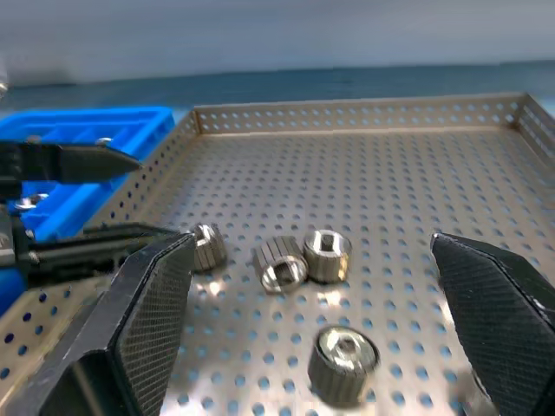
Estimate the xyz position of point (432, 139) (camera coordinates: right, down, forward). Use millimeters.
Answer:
(183, -81, 394)

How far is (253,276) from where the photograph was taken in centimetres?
26.5

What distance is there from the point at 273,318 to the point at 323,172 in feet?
0.60

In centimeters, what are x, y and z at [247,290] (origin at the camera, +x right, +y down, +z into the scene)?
(-2.0, 6.1, 25.5)

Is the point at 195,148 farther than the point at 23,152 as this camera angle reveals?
Yes

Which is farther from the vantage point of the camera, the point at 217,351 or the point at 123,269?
the point at 217,351

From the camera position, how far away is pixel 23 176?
7.36 inches

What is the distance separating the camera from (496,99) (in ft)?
1.29

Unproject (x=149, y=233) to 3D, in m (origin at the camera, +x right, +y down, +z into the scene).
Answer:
(-0.078, 0.015, 0.213)

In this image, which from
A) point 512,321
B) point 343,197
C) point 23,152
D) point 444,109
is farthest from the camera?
point 444,109

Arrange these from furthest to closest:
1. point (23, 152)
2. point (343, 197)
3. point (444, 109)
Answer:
1. point (444, 109)
2. point (343, 197)
3. point (23, 152)

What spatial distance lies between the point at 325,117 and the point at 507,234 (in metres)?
0.25

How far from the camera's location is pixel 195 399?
195 mm

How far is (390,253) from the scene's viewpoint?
26.6 centimetres

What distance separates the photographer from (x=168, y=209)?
34.4 centimetres

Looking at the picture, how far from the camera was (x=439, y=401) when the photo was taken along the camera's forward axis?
179mm

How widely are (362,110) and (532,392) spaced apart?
39.9cm

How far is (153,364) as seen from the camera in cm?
7.0

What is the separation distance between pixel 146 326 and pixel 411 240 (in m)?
0.25

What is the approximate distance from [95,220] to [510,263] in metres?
0.29

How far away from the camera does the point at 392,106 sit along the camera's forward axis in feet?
1.37

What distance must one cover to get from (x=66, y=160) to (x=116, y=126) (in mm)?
253

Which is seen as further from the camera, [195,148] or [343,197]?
[195,148]
